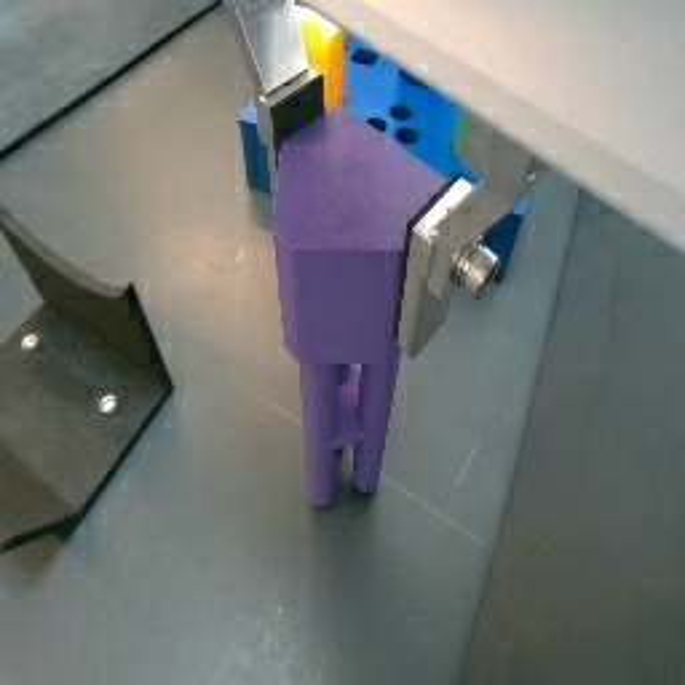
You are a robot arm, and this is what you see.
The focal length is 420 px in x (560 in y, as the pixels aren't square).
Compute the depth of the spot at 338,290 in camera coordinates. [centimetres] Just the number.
13.8
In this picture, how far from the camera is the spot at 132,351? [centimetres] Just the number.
26.1
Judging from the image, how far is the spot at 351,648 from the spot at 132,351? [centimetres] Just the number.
18.3
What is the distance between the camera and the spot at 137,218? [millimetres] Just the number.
359
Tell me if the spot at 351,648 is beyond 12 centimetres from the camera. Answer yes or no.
yes
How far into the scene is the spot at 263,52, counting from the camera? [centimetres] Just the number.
14.1
